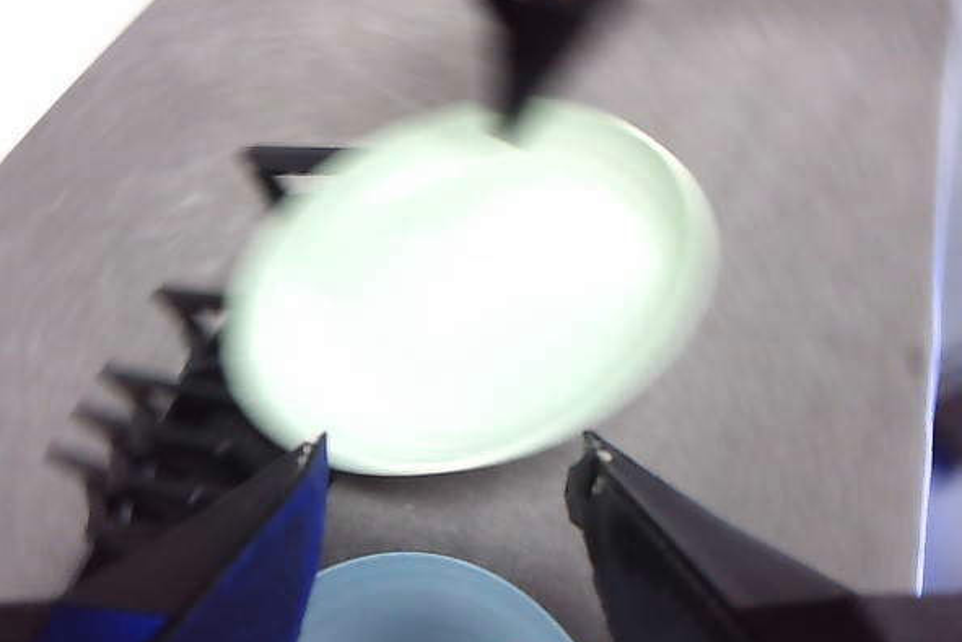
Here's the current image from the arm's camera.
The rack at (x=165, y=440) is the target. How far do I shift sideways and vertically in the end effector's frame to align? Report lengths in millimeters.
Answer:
Left by 134 mm / down by 107 mm.
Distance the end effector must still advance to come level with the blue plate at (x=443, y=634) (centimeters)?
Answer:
Approx. 13.5 cm.
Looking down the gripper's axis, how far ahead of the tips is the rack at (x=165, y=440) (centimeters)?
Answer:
Approx. 18.7 cm.
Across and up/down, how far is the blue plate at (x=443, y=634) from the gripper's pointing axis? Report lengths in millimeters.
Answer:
Left by 4 mm / down by 171 mm.
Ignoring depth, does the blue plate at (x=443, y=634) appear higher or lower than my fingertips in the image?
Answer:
Lower.
